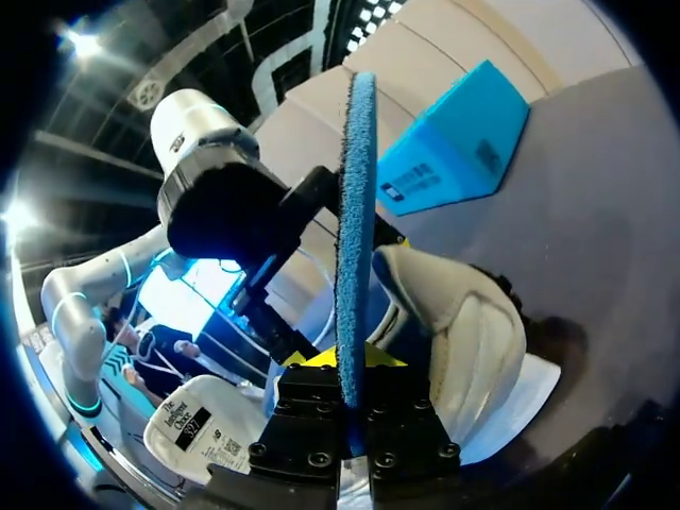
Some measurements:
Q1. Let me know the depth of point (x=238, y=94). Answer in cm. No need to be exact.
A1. 333 centimeters

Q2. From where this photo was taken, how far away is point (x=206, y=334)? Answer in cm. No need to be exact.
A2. 147 centimeters

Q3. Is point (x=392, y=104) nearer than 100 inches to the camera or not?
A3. Yes

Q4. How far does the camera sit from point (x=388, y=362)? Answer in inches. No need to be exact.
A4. 4 inches

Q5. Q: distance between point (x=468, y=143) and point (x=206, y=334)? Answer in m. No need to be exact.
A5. 1.99 meters

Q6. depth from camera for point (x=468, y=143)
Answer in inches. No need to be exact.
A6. 10 inches

